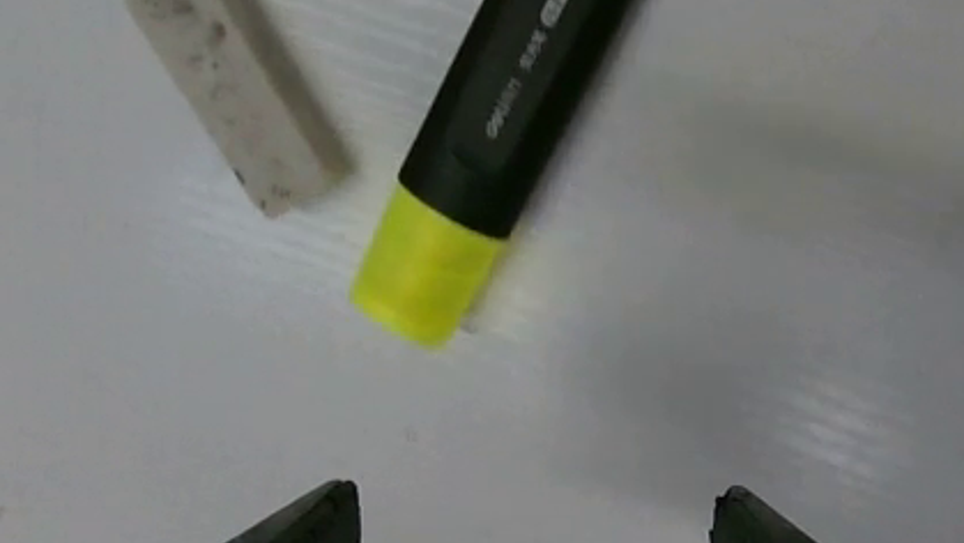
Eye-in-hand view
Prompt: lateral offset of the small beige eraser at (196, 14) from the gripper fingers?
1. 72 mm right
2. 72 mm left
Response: 2. 72 mm left

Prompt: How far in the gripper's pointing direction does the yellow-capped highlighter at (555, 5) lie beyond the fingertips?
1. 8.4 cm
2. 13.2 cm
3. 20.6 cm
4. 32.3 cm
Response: 1. 8.4 cm

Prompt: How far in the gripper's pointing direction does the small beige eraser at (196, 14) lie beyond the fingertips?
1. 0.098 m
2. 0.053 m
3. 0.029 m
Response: 1. 0.098 m

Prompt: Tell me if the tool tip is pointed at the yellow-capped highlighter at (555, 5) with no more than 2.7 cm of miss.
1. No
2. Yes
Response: 1. No

